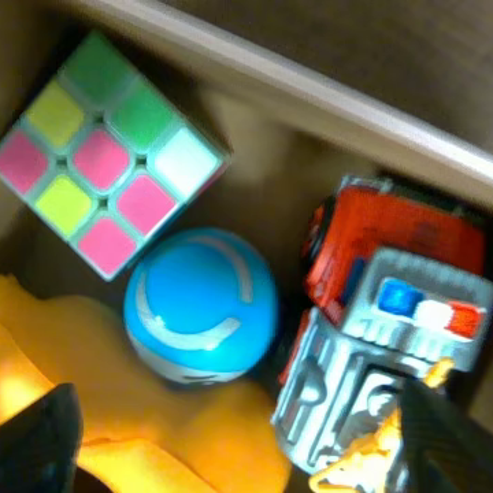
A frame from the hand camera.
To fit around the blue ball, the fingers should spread 5 cm.
